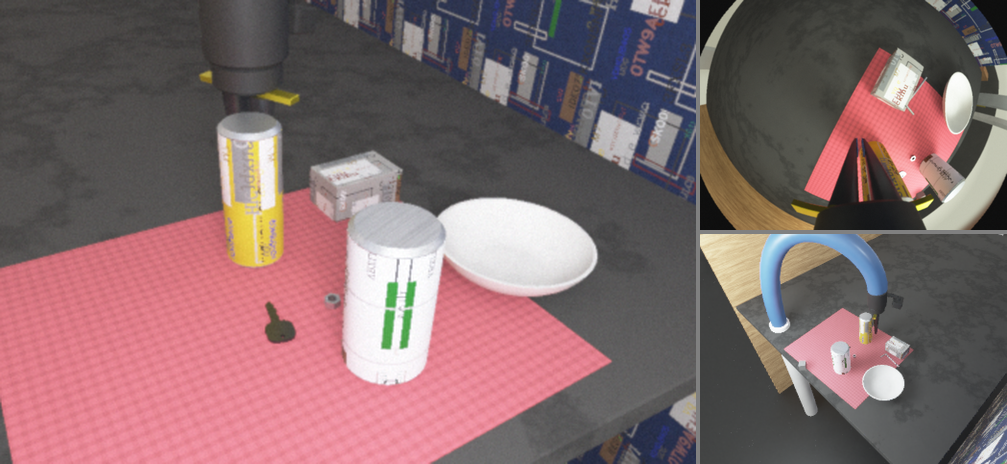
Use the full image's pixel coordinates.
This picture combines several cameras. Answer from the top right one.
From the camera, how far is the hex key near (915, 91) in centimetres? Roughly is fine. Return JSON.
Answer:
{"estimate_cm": 17}
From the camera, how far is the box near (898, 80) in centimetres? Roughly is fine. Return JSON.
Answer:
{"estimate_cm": 13}
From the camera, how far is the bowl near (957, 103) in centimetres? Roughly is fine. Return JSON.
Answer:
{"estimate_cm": 17}
